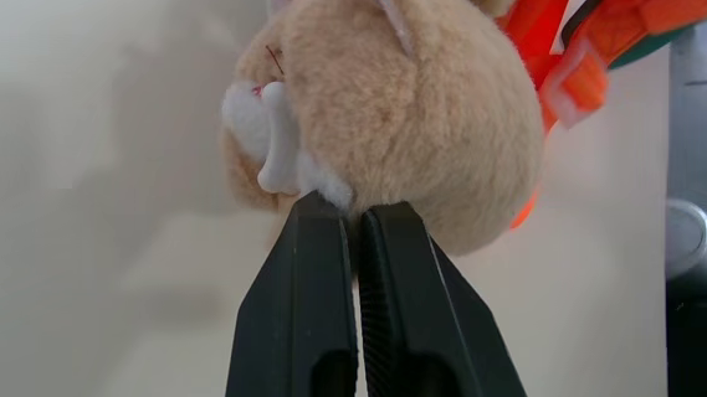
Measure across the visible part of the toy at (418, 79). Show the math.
Actual size ≈ 6.7 cm
Edges: (224, 100), (524, 68)
Apparent size = √((524 - 224)² + (100 - 68)²) = 302 px
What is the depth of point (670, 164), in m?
0.288
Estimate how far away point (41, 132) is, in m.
0.220
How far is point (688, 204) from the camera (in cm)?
28.0
